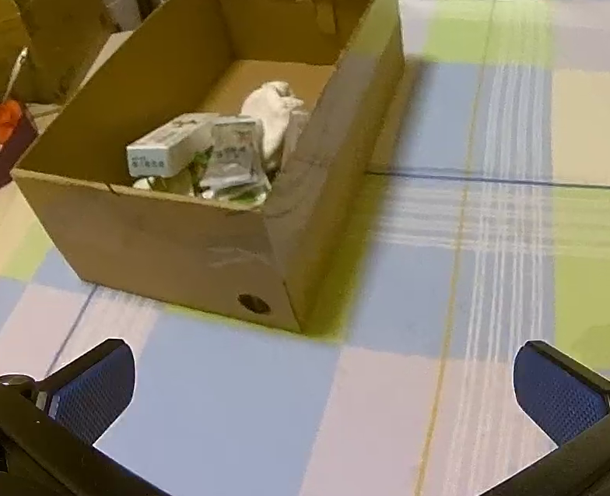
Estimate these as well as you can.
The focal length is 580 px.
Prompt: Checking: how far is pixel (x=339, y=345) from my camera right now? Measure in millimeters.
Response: 406 mm

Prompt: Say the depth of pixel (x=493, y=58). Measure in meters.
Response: 0.589 m

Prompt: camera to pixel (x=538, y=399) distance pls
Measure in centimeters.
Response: 11.5 cm

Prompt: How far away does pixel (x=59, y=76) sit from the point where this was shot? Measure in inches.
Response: 50.2 in

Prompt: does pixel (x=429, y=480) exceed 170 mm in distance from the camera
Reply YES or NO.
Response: YES

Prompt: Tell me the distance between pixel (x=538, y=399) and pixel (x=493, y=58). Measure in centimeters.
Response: 55.4 cm

